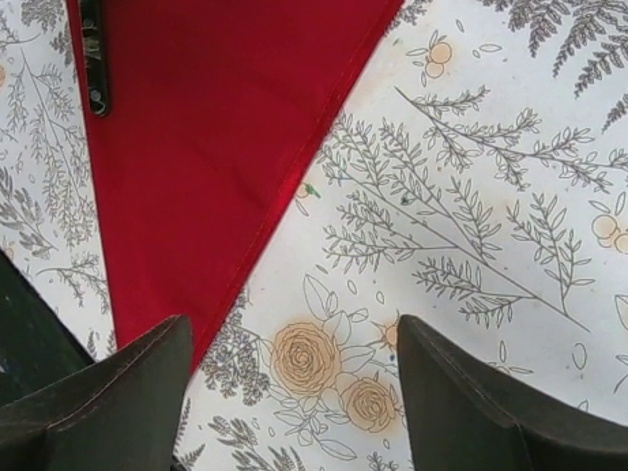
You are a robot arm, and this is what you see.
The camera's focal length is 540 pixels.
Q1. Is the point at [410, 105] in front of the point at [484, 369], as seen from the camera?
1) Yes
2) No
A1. 2)

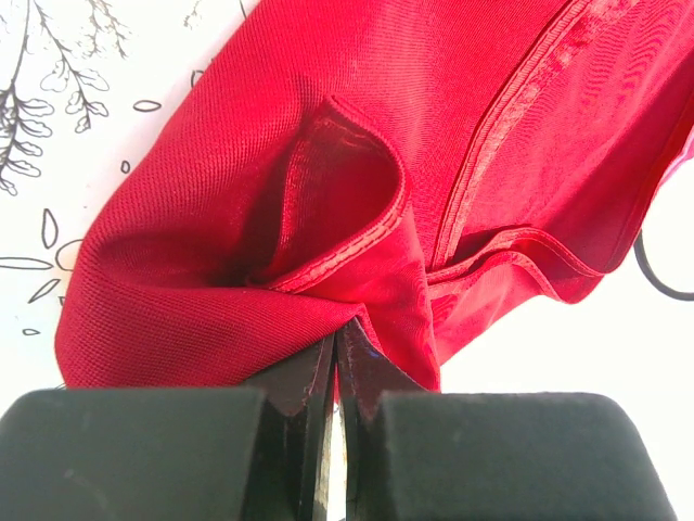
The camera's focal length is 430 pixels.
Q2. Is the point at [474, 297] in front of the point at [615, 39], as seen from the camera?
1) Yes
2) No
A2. 2)

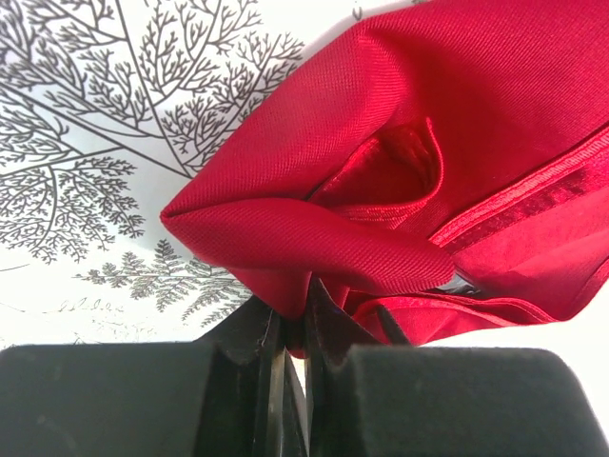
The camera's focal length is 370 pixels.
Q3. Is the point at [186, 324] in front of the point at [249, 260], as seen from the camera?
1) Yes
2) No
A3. 2)

